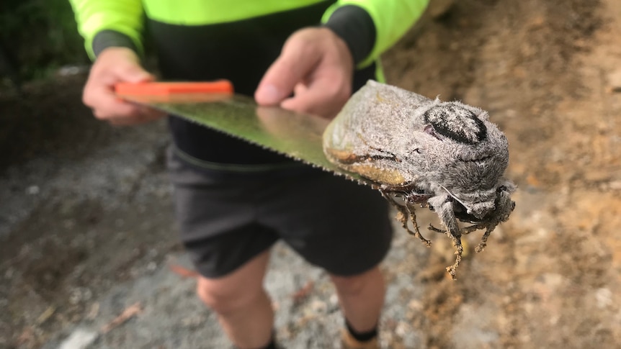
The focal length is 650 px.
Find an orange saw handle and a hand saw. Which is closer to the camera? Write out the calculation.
Orange saw handle: at (173, 88), depth ≈ 85.1 cm
Hand saw: at (238, 119), depth ≈ 77.3 cm
Depths: 77.3 < 85.1
Closer: hand saw
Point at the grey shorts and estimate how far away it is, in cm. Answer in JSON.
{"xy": [276, 215], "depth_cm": 103.0}
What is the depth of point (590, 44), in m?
1.239
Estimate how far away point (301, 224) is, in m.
1.030
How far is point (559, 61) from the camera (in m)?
1.403
